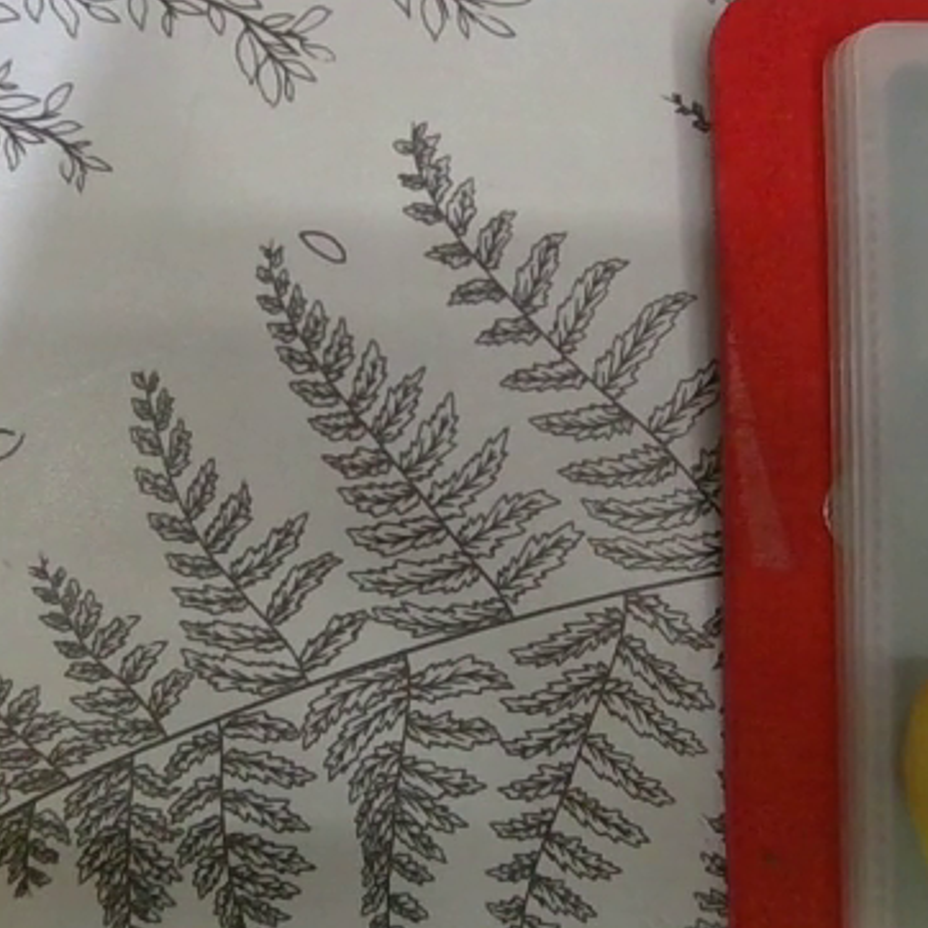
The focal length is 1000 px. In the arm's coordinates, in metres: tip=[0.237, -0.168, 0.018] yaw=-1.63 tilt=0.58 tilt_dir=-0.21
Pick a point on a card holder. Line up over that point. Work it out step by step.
Card holder: pixel (775, 529)
Going straight down, the gripper lands at: (399, 725)
Gap right in the picture ≈ 0.038 m
Gap up in the picture ≈ 0.019 m
Picture right, in the arm's axes = (cos(yaw), sin(yaw)) = (cos(-1.63), sin(-1.63)) = (-0.059, -0.998)
Picture up, in the arm's axes = (-sin(yaw), cos(yaw)) = (0.998, -0.059)
Move = gap right × picture right + gap up × picture up = 0.038 × (-0.059, -0.998) + 0.019 × (0.998, -0.059) = (0.017, -0.039) m
New position = tip + move = (0.237, -0.168) + (0.017, -0.039) = (0.254, -0.207) m
Length of the move = √(0.017² + (-0.039)²) = 0.043 m
Lined up before the move (within 0.02 m)? 0.043 ≥ 0.02, so no
